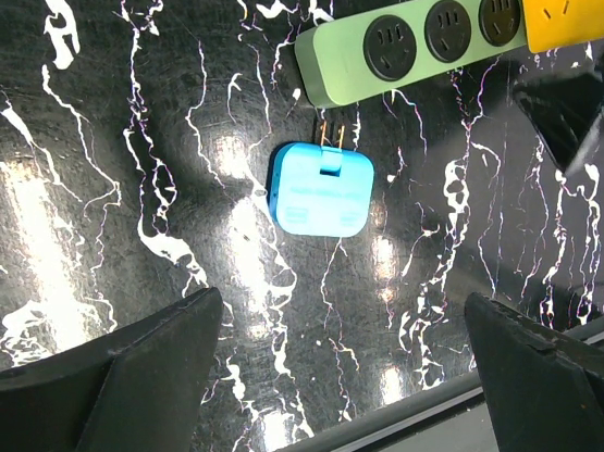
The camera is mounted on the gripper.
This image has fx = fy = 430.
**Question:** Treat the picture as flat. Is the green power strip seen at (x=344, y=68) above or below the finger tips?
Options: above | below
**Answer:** above

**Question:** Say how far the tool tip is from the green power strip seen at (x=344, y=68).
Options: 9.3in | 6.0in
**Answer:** 6.0in

